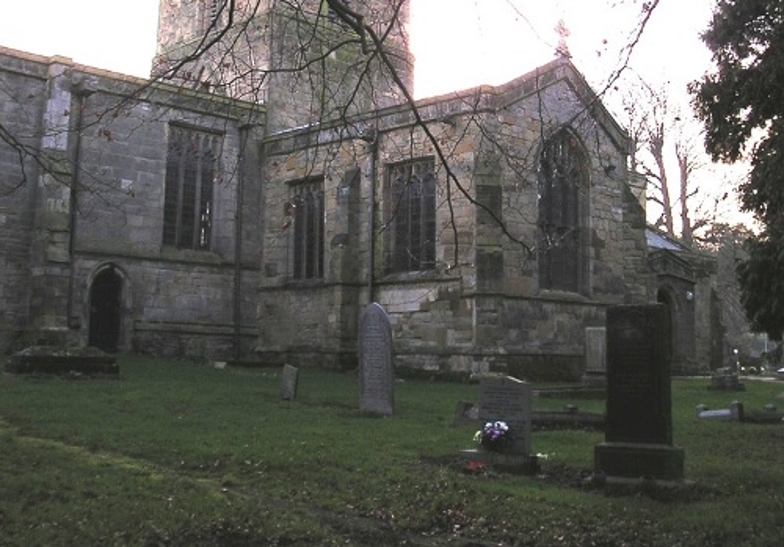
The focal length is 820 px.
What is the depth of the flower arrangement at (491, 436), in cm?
827.3
